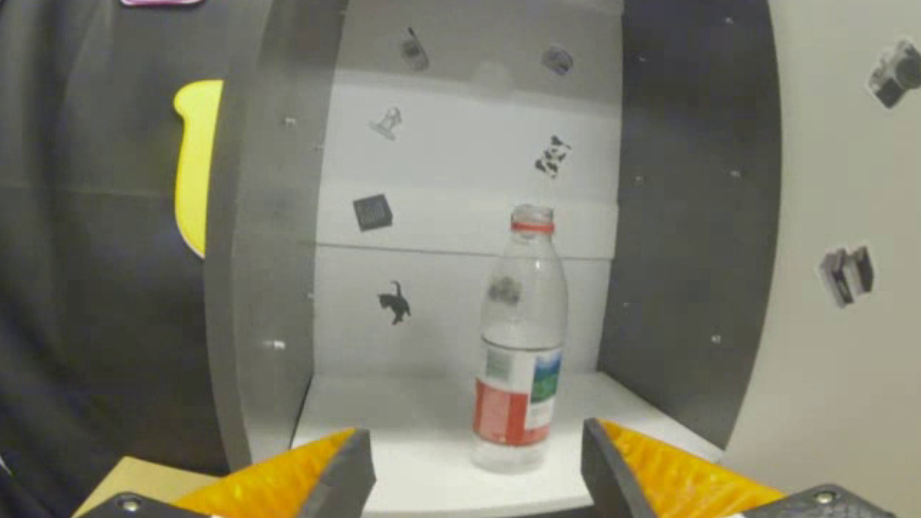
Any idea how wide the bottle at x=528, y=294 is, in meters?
That'd be about 0.056 m.

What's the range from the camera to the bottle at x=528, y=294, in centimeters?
I'd estimate 29.4 cm.

